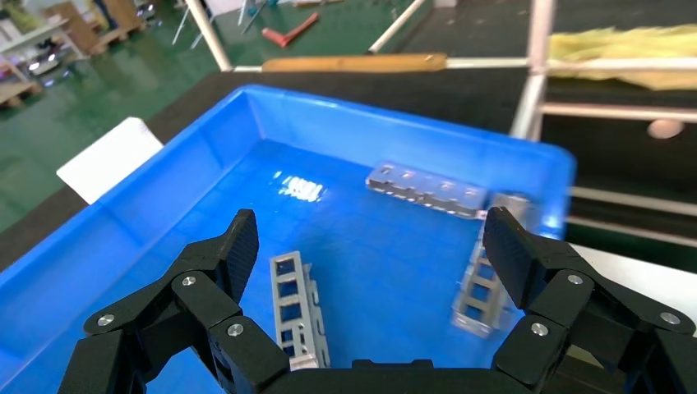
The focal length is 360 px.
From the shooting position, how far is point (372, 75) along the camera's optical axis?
64.1cm

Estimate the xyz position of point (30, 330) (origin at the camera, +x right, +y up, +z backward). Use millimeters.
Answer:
(-266, -108, -295)

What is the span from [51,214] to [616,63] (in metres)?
1.09

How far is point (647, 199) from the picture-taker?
1062 millimetres

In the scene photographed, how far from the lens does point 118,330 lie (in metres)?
0.09

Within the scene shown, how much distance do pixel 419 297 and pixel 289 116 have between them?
255 mm

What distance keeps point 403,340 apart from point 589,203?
115.8 centimetres

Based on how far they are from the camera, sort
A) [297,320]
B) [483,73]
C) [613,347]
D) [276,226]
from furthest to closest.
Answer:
[483,73], [276,226], [297,320], [613,347]

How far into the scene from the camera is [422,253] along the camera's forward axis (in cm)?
31.2

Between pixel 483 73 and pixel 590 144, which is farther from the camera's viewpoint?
pixel 590 144

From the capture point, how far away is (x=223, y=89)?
2.497ft

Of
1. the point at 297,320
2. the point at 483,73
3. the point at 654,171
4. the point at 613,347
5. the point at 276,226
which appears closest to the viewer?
the point at 613,347

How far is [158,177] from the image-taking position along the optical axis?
0.36 meters

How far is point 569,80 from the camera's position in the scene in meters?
0.85

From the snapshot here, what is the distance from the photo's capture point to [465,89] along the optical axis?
1.748ft

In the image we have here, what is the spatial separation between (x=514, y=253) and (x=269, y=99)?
1.157 ft

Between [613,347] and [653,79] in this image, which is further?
[653,79]

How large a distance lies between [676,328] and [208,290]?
0.399ft

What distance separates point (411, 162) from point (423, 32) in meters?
1.08

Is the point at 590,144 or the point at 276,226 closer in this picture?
the point at 276,226

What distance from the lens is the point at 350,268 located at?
31.4cm

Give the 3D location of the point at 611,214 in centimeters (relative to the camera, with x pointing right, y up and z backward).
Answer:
(82.5, -4.2, -111.4)

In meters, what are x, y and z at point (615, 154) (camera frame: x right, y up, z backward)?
(0.881, 0.155, -1.175)
